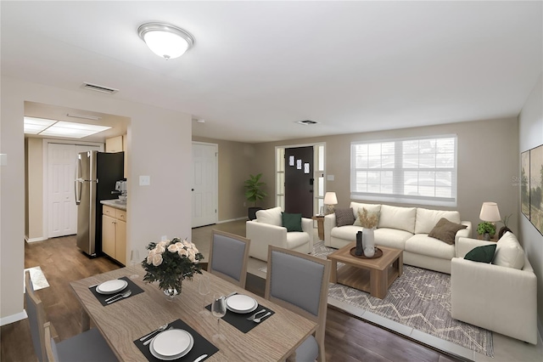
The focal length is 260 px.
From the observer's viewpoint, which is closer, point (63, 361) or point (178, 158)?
point (63, 361)

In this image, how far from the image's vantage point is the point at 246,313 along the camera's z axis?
1382mm

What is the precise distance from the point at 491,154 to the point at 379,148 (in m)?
1.81

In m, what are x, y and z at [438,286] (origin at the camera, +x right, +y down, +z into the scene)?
(2.07, 1.31, 3.19)

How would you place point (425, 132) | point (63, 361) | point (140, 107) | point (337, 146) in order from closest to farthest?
point (63, 361), point (140, 107), point (425, 132), point (337, 146)

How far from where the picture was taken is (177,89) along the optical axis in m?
2.81

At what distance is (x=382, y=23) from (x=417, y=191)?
418 centimetres

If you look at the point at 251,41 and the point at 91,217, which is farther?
the point at 91,217

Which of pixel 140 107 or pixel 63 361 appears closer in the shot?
pixel 63 361

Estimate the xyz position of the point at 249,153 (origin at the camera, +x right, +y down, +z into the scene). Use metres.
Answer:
(-0.66, -0.84, 7.85)

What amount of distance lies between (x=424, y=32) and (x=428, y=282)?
300 cm

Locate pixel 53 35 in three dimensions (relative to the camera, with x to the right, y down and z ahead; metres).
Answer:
(-1.45, -0.97, 1.71)

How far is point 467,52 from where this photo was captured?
6.33 ft

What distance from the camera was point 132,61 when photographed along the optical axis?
6.89ft

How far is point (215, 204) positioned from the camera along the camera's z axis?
701 centimetres

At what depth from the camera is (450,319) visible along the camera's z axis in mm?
2498

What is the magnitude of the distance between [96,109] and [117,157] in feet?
5.79

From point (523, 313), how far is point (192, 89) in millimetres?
3691

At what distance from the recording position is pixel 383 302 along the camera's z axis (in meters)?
2.82

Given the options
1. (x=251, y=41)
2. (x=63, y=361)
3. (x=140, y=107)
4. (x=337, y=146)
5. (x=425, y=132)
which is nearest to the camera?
(x=63, y=361)

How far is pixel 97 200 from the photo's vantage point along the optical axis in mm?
4340

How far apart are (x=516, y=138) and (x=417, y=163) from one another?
1.41 m

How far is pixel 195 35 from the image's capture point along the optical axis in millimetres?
1686
